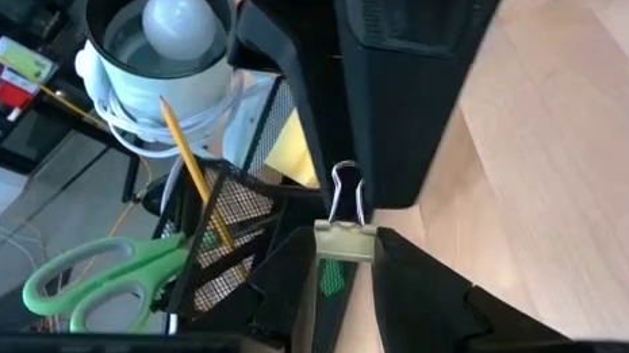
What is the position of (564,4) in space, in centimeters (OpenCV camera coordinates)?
(16.1, -11.0, 28.2)

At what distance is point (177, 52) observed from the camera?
34.6 cm

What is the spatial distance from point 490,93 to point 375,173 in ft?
0.726

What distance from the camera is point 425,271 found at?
80 mm

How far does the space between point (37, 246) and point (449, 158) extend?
381.4 cm

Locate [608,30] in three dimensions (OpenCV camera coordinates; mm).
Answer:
(171, -85, 256)

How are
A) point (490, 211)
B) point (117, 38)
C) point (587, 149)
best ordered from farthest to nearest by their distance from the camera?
point (117, 38)
point (490, 211)
point (587, 149)

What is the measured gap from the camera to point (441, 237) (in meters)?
0.273

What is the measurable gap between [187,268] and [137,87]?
151 mm

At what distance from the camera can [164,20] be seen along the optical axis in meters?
0.341

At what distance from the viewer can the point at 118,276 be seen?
0.272 metres

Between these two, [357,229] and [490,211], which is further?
[490,211]

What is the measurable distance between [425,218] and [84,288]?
0.215 m

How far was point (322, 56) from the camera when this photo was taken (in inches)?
5.48

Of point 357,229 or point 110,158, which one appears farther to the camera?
point 110,158

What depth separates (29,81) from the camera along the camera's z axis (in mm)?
1924

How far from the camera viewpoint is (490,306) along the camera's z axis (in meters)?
0.067
